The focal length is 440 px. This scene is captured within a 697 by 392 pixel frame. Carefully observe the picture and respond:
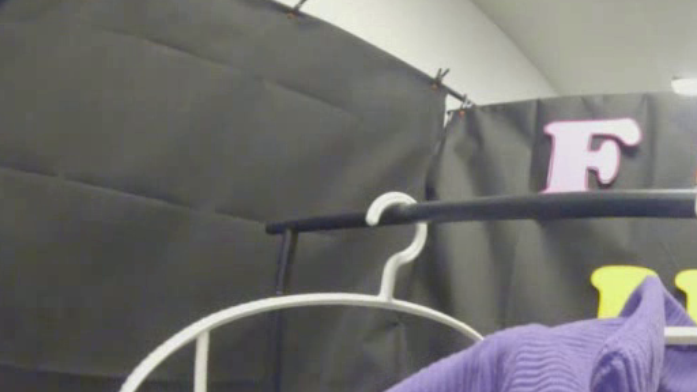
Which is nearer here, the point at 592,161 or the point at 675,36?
the point at 592,161

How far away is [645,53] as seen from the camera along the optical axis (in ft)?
7.873

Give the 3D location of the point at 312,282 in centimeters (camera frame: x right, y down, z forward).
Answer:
(-9.3, 23.3, 106.1)

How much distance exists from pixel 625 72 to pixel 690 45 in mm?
609

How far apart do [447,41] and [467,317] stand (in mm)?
1724

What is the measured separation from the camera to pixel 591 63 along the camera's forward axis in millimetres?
2749

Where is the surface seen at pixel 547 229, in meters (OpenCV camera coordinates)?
(0.519, 0.089, 1.053)

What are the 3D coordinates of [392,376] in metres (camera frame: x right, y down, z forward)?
(0.094, 0.517, 1.024)

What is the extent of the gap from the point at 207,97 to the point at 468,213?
929 mm

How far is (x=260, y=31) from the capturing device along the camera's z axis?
1206mm

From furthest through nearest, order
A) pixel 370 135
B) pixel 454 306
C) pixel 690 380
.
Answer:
1. pixel 370 135
2. pixel 454 306
3. pixel 690 380

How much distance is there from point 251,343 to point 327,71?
2.904ft

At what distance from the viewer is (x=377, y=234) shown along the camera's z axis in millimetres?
1212

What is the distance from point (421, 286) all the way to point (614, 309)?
1.709 feet

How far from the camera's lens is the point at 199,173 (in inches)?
38.95

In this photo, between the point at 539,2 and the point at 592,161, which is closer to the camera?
the point at 592,161

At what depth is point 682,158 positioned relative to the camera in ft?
3.004

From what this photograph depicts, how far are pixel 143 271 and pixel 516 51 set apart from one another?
8.859ft

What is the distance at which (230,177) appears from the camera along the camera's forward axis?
3.394 feet

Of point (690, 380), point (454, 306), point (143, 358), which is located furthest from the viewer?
point (454, 306)

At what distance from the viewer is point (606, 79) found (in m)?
2.844

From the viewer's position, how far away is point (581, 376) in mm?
118

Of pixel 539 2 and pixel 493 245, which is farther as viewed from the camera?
pixel 539 2
